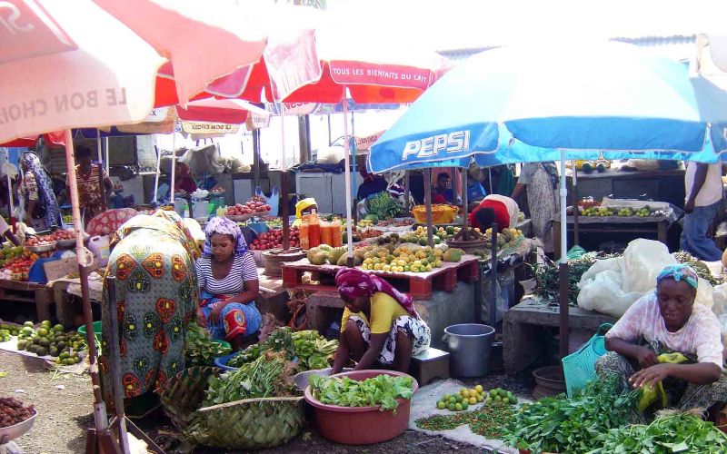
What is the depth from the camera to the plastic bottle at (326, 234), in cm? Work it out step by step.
Opposite edges: (325, 221), (326, 244)
Physical span across the view ≈ 25.9 cm
Span in pixels = √((326 − 325)² + (244 − 221)²) = 23 px
Focal length ≈ 640 px
Depth = focal length × physical span ÷ span in pixels = 640 × 25.9 ÷ 23 = 720.7 cm
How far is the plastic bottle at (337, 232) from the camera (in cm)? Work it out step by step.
Opposite edges: (336, 220), (337, 246)
Physical span across the view ≈ 30.3 cm
Span in pixels = √((337 − 336)² + (246 − 220)²) = 26 px
Depth = focal length × physical span ÷ span in pixels = 640 × 30.3 ÷ 26 = 745.8 cm
